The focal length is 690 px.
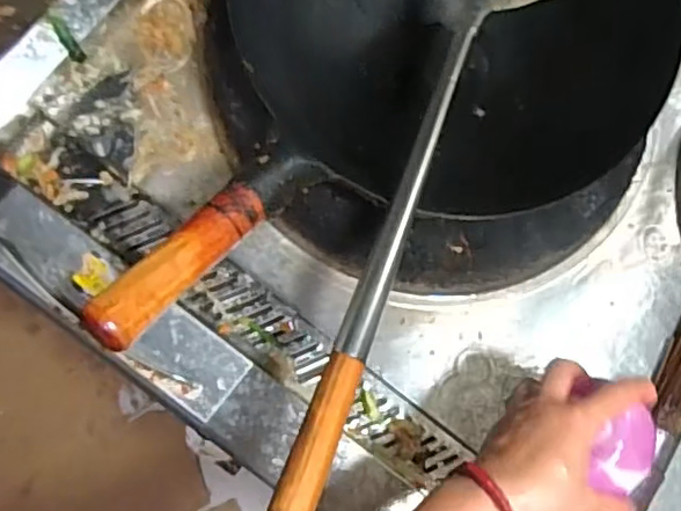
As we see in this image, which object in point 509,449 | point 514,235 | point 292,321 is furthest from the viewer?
point 292,321

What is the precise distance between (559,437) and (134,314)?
27.6 centimetres

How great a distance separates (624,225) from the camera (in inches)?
26.96

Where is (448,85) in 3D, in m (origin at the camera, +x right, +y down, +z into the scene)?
(0.088, -0.129, 0.565)

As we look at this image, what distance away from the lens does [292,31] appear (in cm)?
62.9

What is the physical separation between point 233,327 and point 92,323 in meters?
0.22

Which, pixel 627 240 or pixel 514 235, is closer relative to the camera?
pixel 514 235

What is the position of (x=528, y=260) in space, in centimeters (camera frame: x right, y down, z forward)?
(16.5, 0.7, 59.2)

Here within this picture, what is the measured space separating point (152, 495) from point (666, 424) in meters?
1.12

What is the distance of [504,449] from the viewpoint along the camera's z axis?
41.5 cm

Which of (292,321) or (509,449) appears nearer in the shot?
(509,449)

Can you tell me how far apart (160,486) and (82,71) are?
0.96 metres

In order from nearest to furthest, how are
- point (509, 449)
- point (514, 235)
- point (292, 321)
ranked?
point (509, 449)
point (514, 235)
point (292, 321)

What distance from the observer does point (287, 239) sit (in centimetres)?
66.6

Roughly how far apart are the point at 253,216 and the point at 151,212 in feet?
0.72

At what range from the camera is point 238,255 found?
2.186ft

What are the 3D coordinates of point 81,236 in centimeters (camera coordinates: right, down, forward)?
(-21.3, -0.9, 61.6)

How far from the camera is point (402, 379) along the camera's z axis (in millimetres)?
637

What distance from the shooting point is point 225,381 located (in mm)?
596

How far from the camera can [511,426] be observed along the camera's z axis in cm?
42.7

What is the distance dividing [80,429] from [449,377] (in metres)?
1.03

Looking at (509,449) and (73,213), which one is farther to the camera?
(73,213)

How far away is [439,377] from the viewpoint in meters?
0.64
